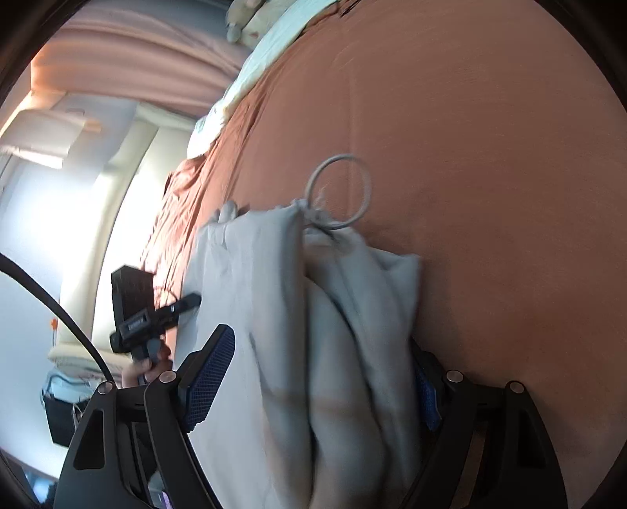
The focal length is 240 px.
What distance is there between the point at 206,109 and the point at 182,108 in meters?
0.174

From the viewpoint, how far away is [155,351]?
23.4cm

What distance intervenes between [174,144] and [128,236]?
0.754m

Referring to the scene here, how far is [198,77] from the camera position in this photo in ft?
3.347

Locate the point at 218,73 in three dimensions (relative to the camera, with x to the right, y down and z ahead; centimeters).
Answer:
(-52.8, -109.9, 101.7)

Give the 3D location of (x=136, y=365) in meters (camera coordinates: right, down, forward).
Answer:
(-0.209, 0.121, 0.224)

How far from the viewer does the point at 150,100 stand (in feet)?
3.630

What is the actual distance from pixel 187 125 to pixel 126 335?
67.44 inches

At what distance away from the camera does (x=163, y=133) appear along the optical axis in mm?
1347

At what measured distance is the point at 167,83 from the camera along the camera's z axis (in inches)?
39.62

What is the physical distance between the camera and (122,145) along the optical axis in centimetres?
114.9

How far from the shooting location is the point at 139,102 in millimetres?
1092

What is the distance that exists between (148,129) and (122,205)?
0.679 m

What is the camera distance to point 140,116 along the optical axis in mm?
1214

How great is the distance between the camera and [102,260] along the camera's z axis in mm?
952

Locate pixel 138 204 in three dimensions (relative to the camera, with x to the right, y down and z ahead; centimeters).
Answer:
(-99.8, -35.1, 114.7)
